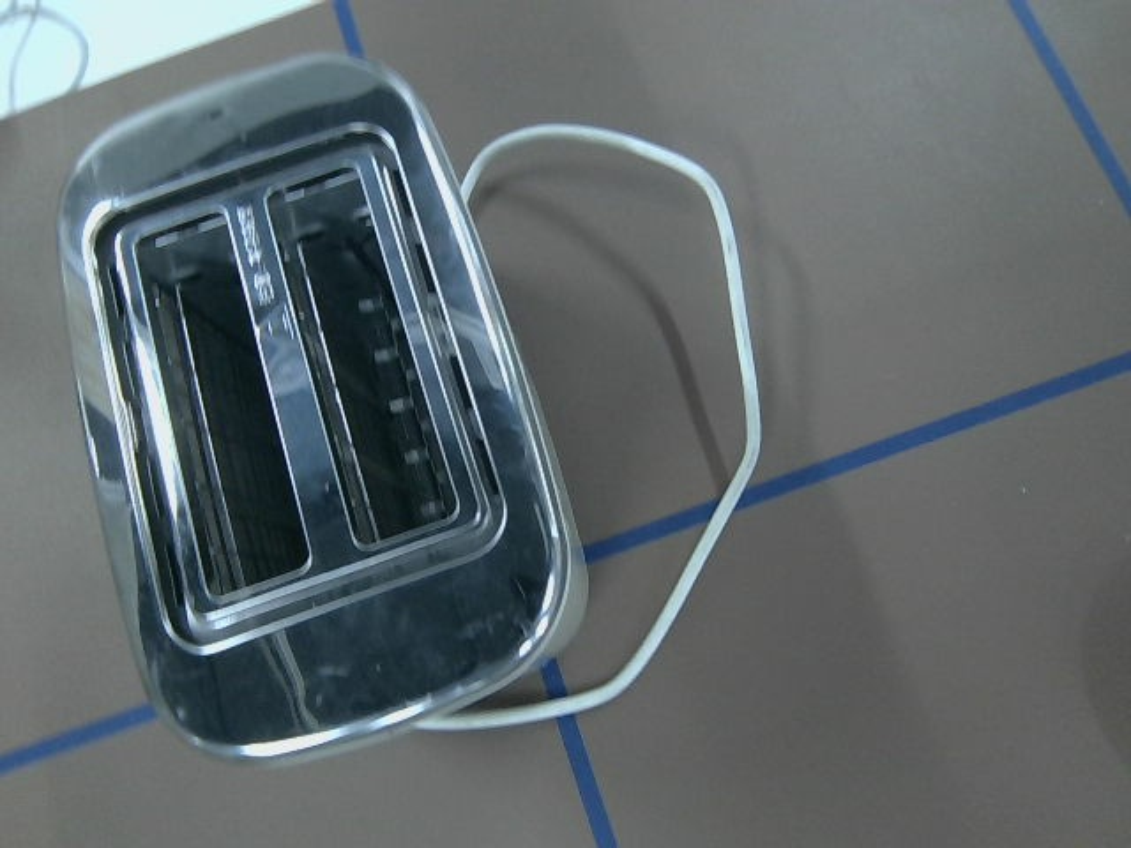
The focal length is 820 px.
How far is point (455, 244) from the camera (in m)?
0.305
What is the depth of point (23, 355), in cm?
51.7
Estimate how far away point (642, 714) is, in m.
0.437
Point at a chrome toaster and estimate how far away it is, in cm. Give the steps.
Pixel: (303, 407)
Opposite edges: (214, 83), (394, 730)
Span in pixels = √((394 - 214)² + (730 - 83)²) = 672 px
True span ≈ 25.8 cm
Depth = focal length · true span / span in pixels = 820 · 25.8 / 672 = 31.5 cm
